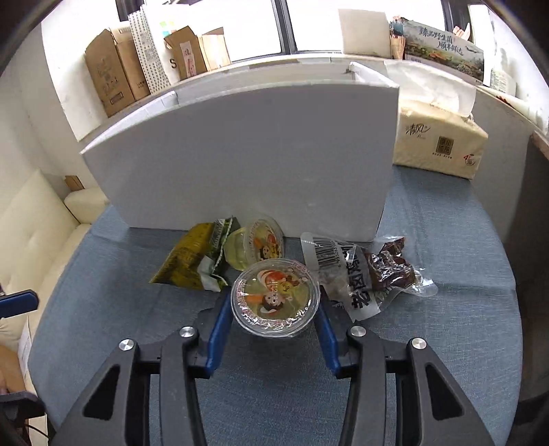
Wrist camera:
<question>Does the tissue pack at pixel (x=439, y=141) lie farther from the camera than the point at (x=321, y=88)?</question>
<answer>Yes.</answer>
<question>Of the point at (x=339, y=410) and the yellow-green snack packet at pixel (x=192, y=261), which sits deeper in the scene?</question>
<answer>Of the point at (x=339, y=410) and the yellow-green snack packet at pixel (x=192, y=261), the camera is farther from the yellow-green snack packet at pixel (x=192, y=261).</answer>
<question>Quick one: depth of the point at (x=395, y=126)?</question>
<answer>The range from the camera to the point at (x=395, y=126) is 85 millimeters.</answer>
